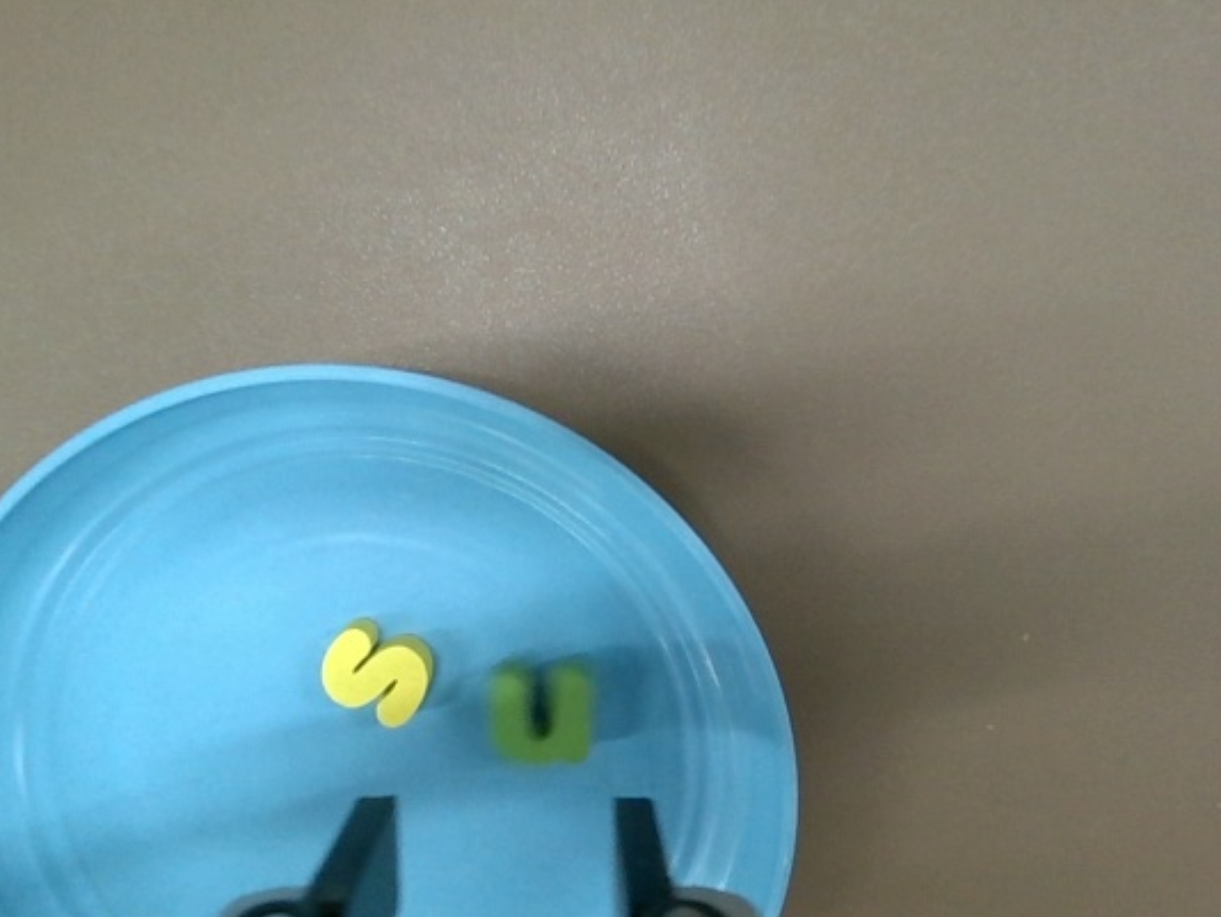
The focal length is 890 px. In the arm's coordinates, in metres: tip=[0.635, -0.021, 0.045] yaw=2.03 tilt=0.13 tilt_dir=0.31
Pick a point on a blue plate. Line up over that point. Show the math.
Blue plate: at (126, 746)
Spot straight below the gripper: (516, 746)
Error right in the image ≈ -0.093 m
Error up in the image ≈ -0.001 m
Image right, in the arm's axes = (cos(yaw), sin(yaw)) = (cos(2.03), sin(2.03)) = (-0.443, 0.896)
Image up, in the arm's axes = (-sin(yaw), cos(yaw)) = (-0.896, -0.443)
Move = error right · image right + error up · image up = -0.093 · (-0.443, 0.896) + (-0.001) · (-0.896, -0.443) = (0.042, -0.083) m
New position = tip + move = (0.635, -0.021) + (0.042, -0.083) = (0.677, -0.104) m
Distance to move = √(0.042² + (-0.083)²) = 0.093 m
Lined up before moving (within 0.02 m)? 0.093 ≥ 0.02, so no
